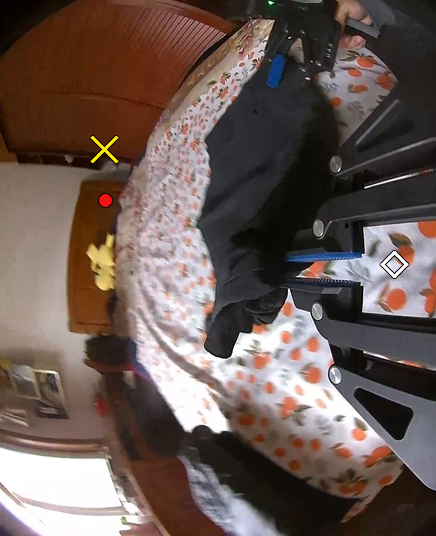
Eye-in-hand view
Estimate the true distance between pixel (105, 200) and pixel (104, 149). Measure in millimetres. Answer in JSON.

{"value_mm": 525}

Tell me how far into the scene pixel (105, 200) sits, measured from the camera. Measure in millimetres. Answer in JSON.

{"value_mm": 1673}

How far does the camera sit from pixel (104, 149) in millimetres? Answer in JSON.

{"value_mm": 1303}

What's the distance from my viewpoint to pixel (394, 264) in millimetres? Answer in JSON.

{"value_mm": 150}

